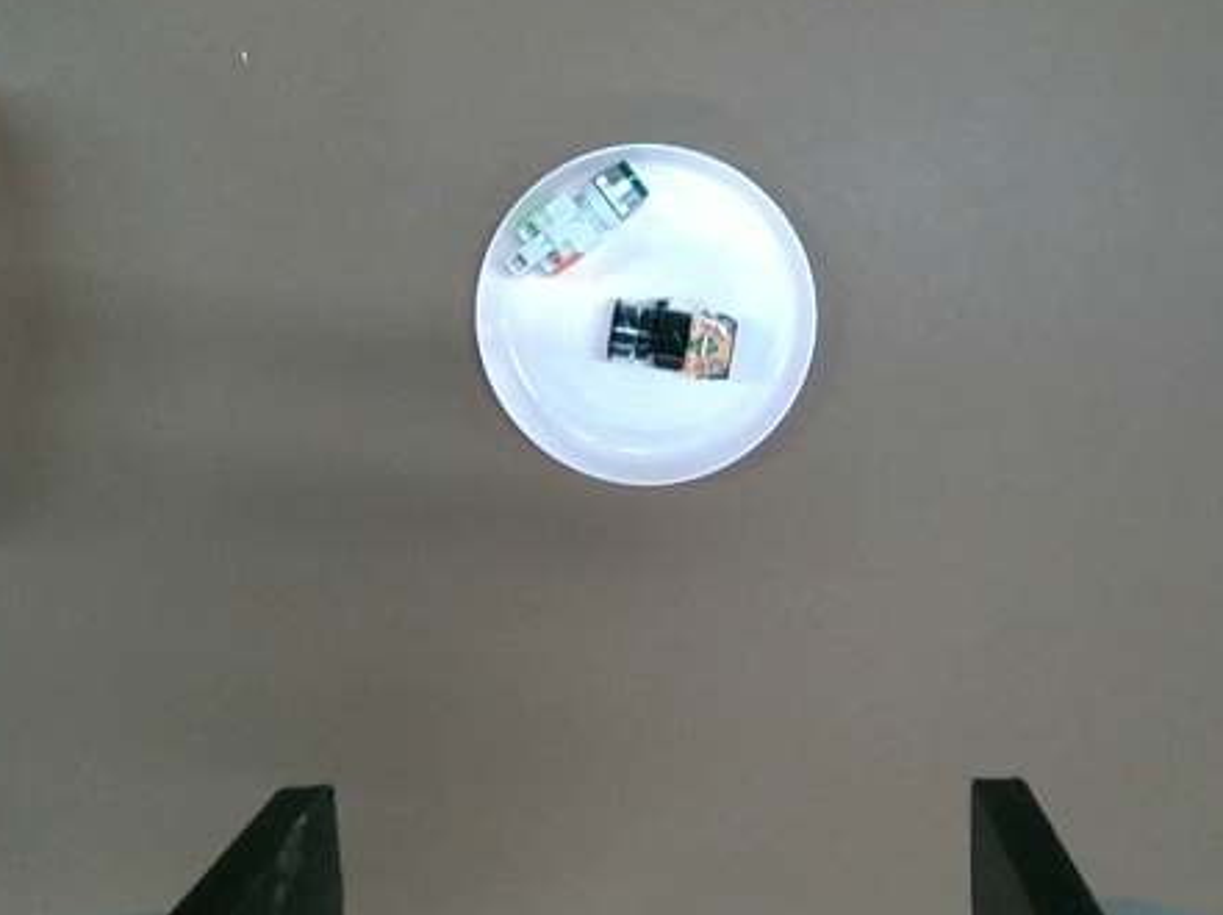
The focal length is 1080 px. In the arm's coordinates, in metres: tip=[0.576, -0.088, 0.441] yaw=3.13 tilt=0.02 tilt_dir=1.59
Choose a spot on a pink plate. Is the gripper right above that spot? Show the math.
Pink plate: pixel (647, 425)
Where the gripper would land: (697, 410)
Gap right in the picture ≈ -0.028 m
Gap up in the picture ≈ -0.008 m
Picture right, in the arm's axes = (cos(yaw), sin(yaw)) = (cos(3.13), sin(3.13)) = (-1.000, 0.012)
Picture up, in the arm's axes = (-sin(yaw), cos(yaw)) = (-0.012, -1.000)
Move = gap right × picture right + gap up × picture up = -0.028 × (-1.000, 0.012) + (-0.008) × (-0.012, -1.000) = (0.028, 0.008) m
Goal = tip + move = (0.576, -0.088) + (0.028, 0.008) = (0.604, -0.080) m
Length of the move = √(0.028² + 0.008²) = 0.029 m
Lined up (within 0.02 m)? 0.029 ≥ 0.02, so no
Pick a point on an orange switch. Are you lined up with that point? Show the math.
Orange switch: pixel (672, 339)
Where the gripper would land: (697, 410)
Gap right in the picture ≈ -0.012 m
Gap up in the picture ≈ 0.041 m
Picture right, in the arm's axes = (cos(yaw), sin(yaw)) = (cos(3.13), sin(3.13)) = (-1.000, 0.012)
Picture up, in the arm's axes = (-sin(yaw), cos(yaw)) = (-0.012, -1.000)
Move = gap right × picture right + gap up × picture up = -0.012 × (-1.000, 0.012) + 0.041 × (-0.012, -1.000) = (0.012, -0.041) m
Goal = tip + move = (0.576, -0.088) + (0.012, -0.041) = (0.588, -0.129) m
Length of the move = √(0.012² + (-0.041)²) = 0.043 m
Lined up (within 0.02 m)? 0.043 ≥ 0.02, so no
